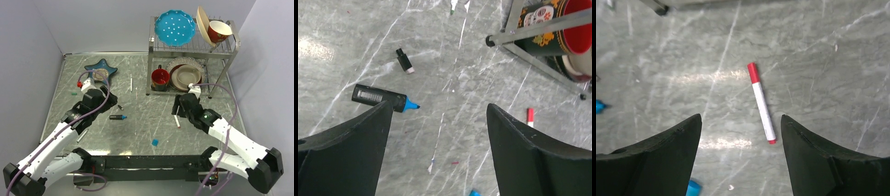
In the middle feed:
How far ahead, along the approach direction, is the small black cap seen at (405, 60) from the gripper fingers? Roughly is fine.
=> About 14 cm, forward only.
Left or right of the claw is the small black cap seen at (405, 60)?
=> The answer is left.
